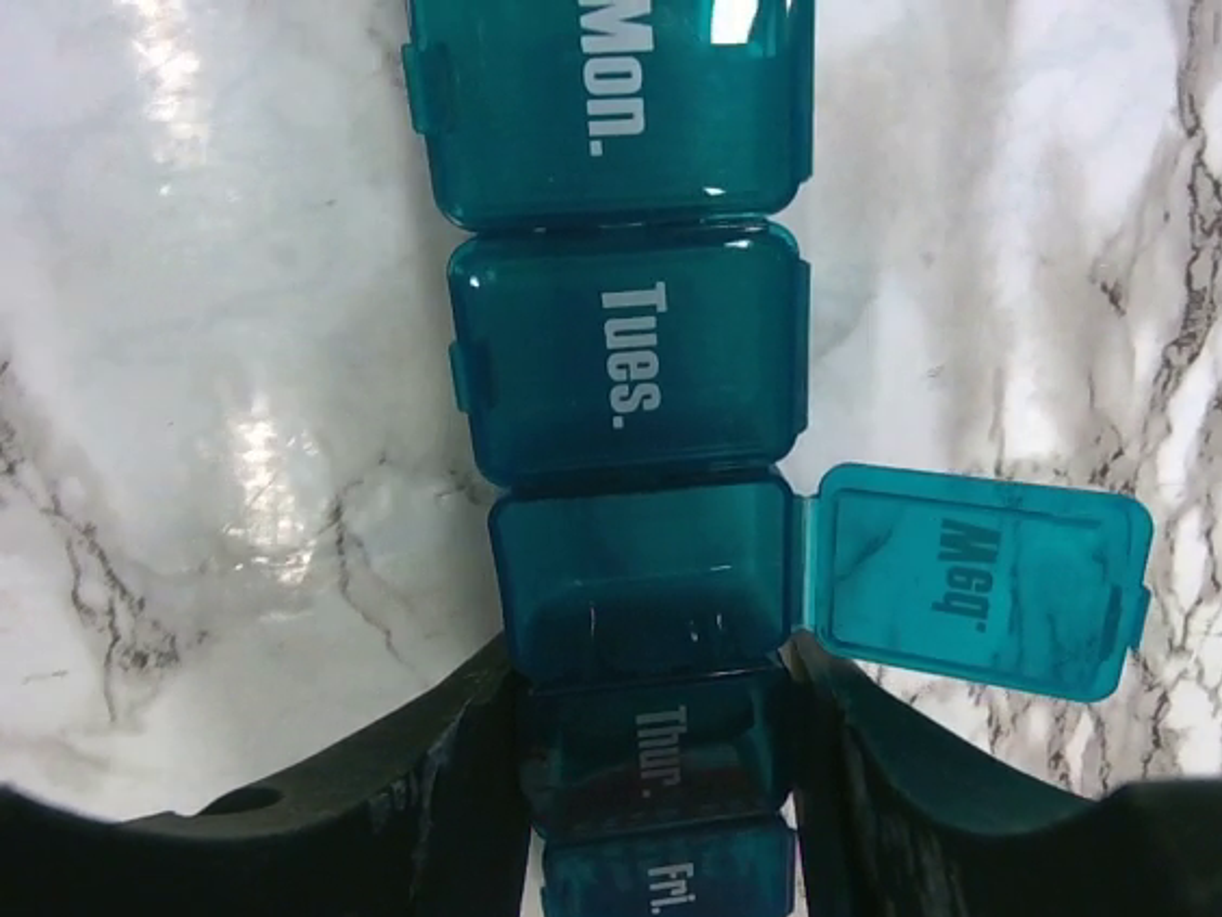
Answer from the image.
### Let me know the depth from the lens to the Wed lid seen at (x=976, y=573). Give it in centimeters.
10 cm or so.

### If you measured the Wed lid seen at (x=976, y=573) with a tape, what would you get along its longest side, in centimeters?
4 cm or so.

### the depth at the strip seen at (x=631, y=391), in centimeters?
Somewhere near 10 cm.

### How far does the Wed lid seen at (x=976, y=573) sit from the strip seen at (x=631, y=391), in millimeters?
Looks like 46 mm.

